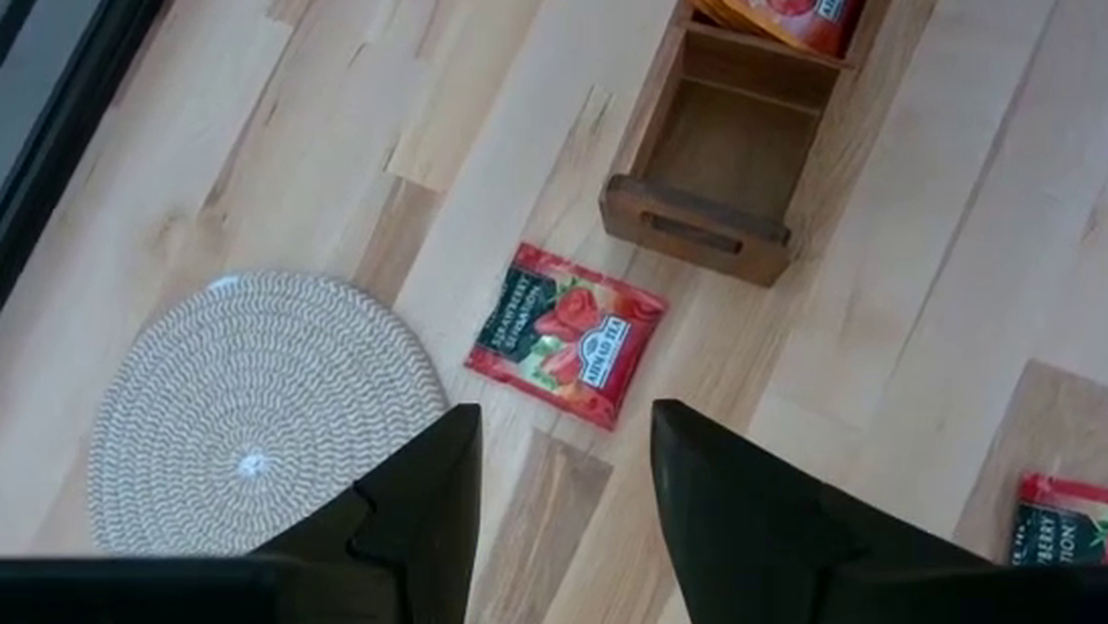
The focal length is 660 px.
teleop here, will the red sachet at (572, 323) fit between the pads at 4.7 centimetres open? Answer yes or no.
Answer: no
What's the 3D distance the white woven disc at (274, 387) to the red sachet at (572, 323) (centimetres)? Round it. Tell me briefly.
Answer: About 15 centimetres apart.
